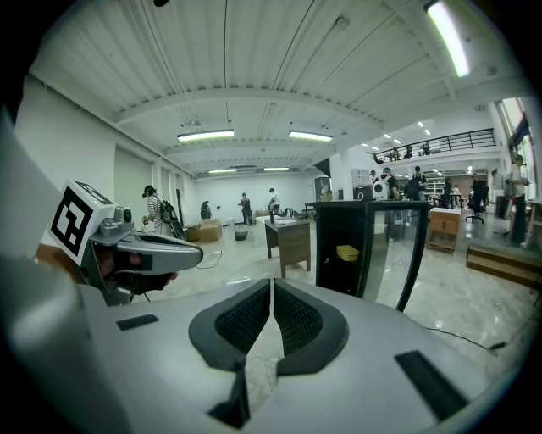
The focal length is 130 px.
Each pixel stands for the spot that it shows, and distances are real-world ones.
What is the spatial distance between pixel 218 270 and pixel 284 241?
132.6cm

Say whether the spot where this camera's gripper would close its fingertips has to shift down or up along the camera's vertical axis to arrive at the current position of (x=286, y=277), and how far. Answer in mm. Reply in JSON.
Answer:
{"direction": "down", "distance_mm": 808}

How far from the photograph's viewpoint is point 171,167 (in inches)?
139.90

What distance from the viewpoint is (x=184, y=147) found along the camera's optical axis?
9.534ft

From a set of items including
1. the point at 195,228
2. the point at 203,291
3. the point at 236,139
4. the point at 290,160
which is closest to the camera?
the point at 203,291

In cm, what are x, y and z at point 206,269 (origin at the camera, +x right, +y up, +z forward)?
(-119.1, -96.2, 205.7)

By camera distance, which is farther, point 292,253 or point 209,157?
point 209,157

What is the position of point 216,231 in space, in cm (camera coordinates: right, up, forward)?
(-178.1, -48.6, 386.1)

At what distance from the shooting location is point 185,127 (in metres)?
2.129

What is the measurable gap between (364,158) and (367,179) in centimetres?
87.2

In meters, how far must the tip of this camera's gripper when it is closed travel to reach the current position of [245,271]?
2.091

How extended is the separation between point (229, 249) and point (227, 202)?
3.107m

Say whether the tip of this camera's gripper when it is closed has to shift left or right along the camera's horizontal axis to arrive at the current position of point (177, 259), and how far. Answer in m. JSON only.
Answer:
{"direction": "left", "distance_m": 0.109}

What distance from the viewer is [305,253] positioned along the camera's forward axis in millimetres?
1741

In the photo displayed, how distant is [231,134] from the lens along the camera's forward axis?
232.6 cm

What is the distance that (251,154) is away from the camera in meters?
4.478

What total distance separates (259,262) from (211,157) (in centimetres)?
410.8

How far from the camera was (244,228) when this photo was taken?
3.829m

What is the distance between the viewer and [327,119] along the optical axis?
2.460 meters

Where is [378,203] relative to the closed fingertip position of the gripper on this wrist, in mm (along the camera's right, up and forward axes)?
(473, 109, 363)

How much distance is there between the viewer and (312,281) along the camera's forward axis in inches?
60.25

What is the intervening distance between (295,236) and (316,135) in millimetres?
2535

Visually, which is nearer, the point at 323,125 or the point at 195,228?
the point at 323,125

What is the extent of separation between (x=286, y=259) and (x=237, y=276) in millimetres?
820

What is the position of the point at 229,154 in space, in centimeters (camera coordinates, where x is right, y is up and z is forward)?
(-155.3, 221.8, 420.0)

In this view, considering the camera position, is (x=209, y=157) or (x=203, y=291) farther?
(x=209, y=157)

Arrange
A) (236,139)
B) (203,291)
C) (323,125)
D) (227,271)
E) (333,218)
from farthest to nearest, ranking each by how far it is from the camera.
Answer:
(236,139)
(323,125)
(227,271)
(203,291)
(333,218)
